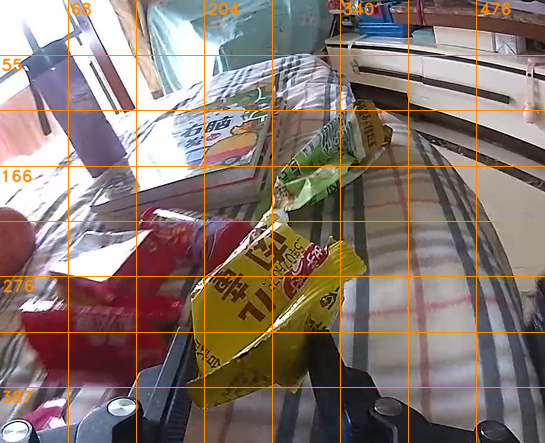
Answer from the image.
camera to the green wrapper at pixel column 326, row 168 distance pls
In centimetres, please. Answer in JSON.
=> {"estimate_cm": 21.9}
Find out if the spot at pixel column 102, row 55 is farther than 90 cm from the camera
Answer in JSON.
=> {"estimate": true}
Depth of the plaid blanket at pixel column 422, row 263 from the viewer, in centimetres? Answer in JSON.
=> {"estimate_cm": 16.3}
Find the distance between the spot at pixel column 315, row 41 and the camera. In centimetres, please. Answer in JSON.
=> {"estimate_cm": 154.8}
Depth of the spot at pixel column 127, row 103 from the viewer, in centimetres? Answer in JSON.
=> {"estimate_cm": 231.2}
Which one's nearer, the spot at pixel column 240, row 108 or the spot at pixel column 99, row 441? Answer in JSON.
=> {"estimate": "spot at pixel column 99, row 441"}
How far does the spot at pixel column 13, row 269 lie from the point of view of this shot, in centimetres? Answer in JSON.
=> {"estimate_cm": 30.9}
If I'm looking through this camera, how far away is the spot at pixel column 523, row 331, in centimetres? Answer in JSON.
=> {"estimate_cm": 12.4}
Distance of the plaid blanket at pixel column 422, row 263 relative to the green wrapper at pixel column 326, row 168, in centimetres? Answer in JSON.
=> {"estimate_cm": 8.5}
